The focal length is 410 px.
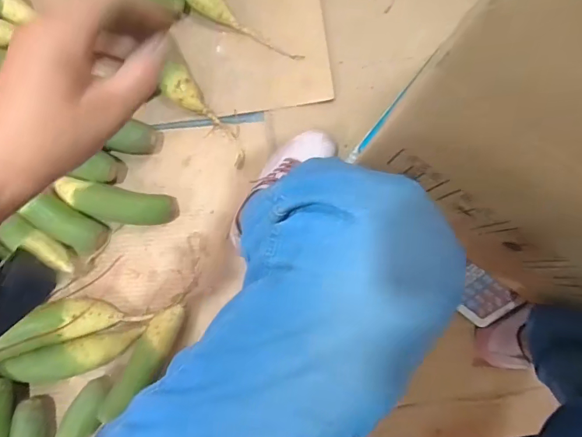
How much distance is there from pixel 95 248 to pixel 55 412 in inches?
10.49

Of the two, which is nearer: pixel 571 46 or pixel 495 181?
pixel 571 46

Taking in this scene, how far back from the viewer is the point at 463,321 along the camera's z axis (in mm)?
663

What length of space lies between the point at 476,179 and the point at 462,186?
23 millimetres

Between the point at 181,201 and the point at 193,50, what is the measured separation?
0.938 ft

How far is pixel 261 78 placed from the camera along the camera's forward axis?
72.2cm

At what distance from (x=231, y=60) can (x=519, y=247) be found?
0.558 meters

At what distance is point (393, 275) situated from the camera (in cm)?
21.4

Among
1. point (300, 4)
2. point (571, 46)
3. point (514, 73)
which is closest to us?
point (571, 46)

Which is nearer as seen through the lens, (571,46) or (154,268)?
(571,46)

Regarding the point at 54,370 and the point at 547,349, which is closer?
the point at 547,349

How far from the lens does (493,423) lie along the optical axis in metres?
0.669

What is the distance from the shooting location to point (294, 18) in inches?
28.76

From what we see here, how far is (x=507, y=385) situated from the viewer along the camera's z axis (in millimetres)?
672

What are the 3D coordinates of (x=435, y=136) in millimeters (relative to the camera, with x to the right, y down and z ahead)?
(122, -71, 351)

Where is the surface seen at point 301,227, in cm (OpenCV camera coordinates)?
(0.6, 0.5, 25.3)

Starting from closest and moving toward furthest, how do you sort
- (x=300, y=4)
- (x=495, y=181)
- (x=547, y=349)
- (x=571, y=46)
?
(x=571, y=46) < (x=495, y=181) < (x=547, y=349) < (x=300, y=4)

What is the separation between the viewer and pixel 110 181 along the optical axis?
685 mm

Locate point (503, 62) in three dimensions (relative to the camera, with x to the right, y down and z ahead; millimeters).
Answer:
(118, -88, 230)

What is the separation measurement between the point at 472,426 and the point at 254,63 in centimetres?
70.6

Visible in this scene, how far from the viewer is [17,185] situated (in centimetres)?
19.3

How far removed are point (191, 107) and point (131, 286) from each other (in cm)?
32.3

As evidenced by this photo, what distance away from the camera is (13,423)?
1.983 ft
